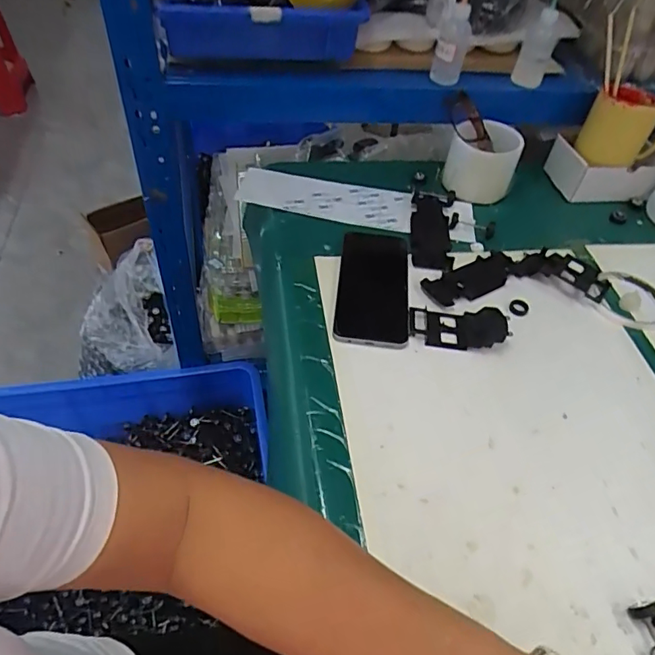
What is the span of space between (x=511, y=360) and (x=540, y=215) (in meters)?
0.27

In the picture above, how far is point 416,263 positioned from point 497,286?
0.300 ft

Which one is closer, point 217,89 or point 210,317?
point 217,89

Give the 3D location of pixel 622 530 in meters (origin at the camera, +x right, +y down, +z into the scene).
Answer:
(0.230, 0.158, 0.399)

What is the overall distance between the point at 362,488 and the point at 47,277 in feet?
5.16

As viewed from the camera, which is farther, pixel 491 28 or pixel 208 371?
pixel 208 371

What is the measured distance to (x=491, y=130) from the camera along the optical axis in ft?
2.14

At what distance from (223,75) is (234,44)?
0.145ft

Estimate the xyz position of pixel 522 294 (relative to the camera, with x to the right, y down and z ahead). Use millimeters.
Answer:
(213, -36, 559)

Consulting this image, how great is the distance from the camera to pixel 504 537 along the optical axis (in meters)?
0.39

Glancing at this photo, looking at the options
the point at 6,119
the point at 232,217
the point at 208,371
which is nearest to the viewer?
the point at 232,217

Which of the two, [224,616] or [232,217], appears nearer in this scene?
[224,616]

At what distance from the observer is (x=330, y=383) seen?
1.514 ft

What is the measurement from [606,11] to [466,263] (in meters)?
0.41

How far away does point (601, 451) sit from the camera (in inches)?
17.49

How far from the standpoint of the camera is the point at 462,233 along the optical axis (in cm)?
62.5

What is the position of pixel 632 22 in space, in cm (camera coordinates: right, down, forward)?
(37.6, -37.6, 63.0)

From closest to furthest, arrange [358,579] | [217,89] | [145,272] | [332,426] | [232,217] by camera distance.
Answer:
1. [358,579]
2. [332,426]
3. [217,89]
4. [232,217]
5. [145,272]

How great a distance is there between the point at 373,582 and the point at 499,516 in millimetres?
165

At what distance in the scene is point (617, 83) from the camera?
651mm

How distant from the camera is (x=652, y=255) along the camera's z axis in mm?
632

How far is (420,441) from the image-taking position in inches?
17.19

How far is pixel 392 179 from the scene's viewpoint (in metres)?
0.69
